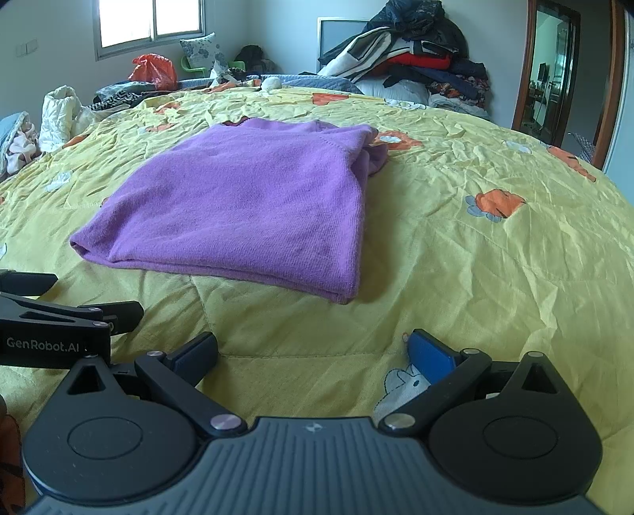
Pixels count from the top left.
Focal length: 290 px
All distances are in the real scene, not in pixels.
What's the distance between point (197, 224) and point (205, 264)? 0.044 meters
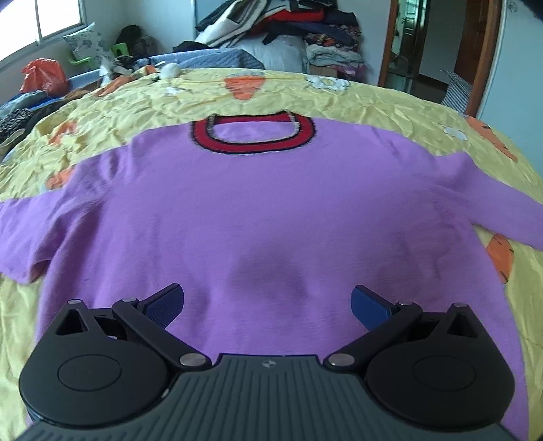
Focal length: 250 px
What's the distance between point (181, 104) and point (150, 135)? 0.126 meters
